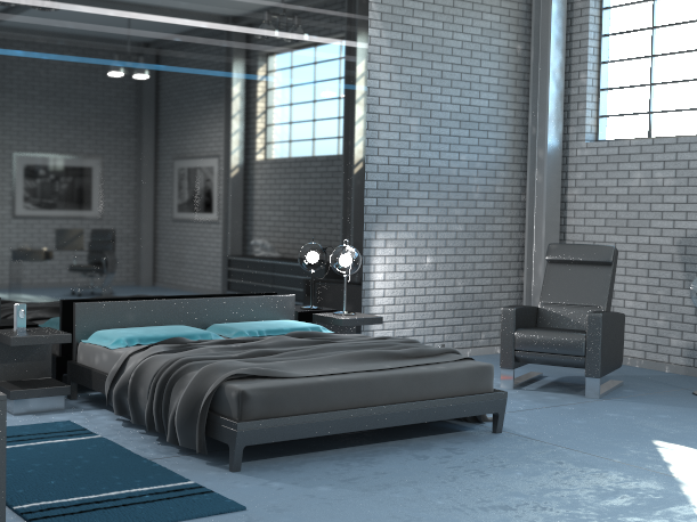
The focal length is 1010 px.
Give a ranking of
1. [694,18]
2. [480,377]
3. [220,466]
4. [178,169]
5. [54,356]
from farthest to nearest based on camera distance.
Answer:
[694,18], [178,169], [54,356], [480,377], [220,466]

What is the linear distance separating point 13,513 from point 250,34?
4.50m

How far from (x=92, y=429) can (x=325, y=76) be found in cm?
360

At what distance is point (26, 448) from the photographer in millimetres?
5383

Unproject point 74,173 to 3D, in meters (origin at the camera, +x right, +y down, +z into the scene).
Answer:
(-1.90, -0.61, 6.90)

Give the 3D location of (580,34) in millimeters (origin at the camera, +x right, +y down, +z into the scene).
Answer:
(2142, -2106, 9596)

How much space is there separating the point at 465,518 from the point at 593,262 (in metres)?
4.12

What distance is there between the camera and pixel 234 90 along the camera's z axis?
25.1 feet

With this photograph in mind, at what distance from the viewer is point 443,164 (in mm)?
9194

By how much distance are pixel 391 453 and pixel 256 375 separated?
2.85ft

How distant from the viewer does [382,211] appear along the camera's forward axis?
8.80 m

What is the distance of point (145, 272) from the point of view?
728cm

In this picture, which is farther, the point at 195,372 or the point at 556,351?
the point at 556,351

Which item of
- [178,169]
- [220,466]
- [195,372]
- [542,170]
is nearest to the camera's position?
[220,466]

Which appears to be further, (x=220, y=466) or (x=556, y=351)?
(x=556, y=351)

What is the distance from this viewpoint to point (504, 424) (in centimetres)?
651

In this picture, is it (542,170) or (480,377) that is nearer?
(480,377)

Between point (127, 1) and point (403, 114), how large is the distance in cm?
278

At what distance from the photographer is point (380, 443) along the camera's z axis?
230 inches

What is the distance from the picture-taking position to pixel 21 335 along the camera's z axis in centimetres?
627

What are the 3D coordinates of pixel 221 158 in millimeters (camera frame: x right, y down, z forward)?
(-961, -775, 7620)

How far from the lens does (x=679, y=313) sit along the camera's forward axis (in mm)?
8818

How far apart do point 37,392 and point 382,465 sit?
2.38 metres
